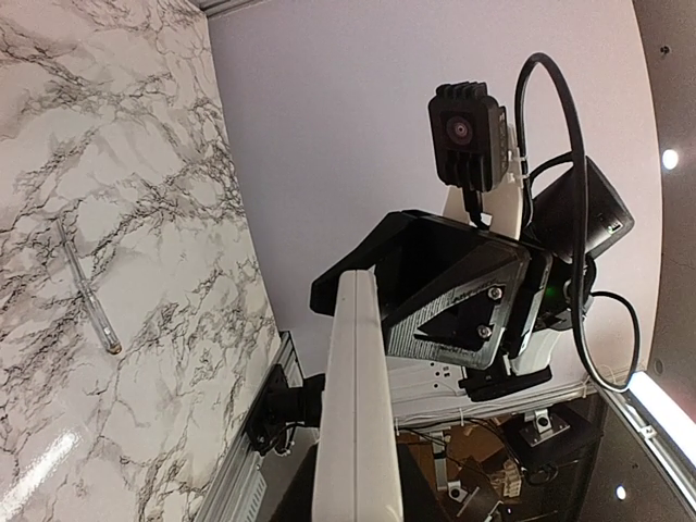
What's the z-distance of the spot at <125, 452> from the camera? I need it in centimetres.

26.7 cm

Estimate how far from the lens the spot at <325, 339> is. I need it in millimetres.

806 mm

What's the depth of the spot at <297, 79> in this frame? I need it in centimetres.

64.7 cm

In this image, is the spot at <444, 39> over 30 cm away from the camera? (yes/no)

Yes

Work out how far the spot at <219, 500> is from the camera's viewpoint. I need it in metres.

0.386 m

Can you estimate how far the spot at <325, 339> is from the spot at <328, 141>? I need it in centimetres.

42.2 cm

